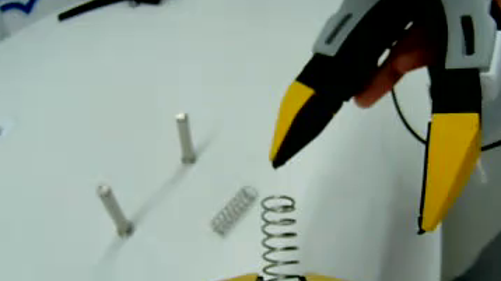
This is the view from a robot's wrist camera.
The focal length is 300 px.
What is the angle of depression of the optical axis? About 41 degrees
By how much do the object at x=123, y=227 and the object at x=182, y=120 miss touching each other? About 0.09 meters
